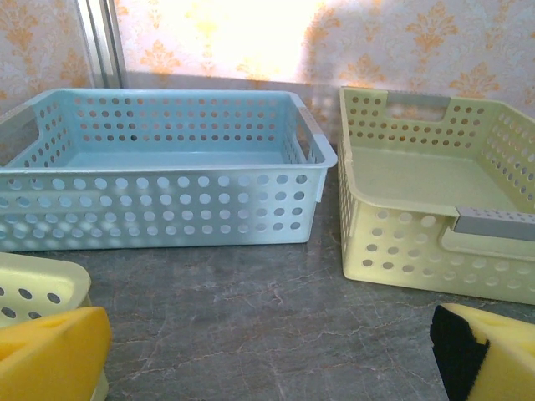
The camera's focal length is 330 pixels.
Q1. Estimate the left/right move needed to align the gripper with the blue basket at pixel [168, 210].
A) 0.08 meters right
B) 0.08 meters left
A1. B

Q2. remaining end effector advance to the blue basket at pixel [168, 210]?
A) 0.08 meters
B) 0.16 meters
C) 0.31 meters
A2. B

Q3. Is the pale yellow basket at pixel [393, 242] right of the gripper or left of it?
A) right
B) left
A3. A

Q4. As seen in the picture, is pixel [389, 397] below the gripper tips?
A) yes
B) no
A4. A

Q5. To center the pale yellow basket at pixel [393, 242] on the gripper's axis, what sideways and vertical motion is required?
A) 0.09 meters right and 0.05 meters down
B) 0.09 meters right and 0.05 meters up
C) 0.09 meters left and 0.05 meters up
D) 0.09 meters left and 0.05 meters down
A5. A

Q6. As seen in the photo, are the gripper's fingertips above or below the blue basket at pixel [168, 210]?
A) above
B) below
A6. B

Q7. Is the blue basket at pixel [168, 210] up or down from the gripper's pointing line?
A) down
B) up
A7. A

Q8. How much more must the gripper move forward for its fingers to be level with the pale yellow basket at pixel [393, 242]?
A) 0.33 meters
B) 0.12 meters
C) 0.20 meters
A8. B

